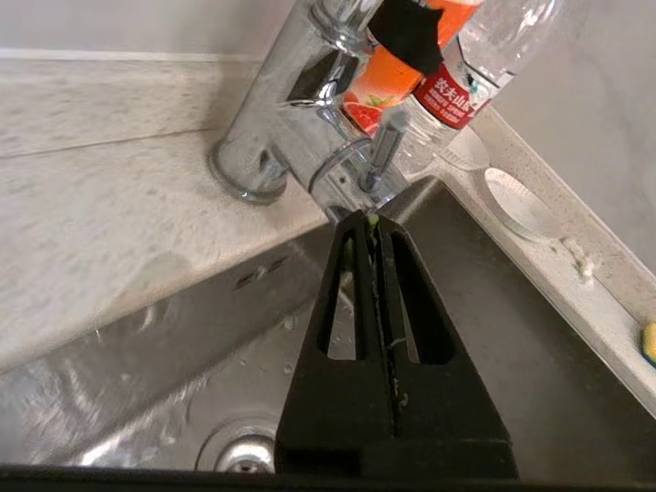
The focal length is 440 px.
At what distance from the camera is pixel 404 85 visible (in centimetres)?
26.9

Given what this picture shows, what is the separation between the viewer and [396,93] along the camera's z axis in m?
0.273

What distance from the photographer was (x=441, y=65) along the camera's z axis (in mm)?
302

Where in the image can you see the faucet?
(300, 123)

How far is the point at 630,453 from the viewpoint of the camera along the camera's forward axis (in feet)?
1.472

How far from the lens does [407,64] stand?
253mm

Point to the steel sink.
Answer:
(506, 355)

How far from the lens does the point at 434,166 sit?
1.403ft
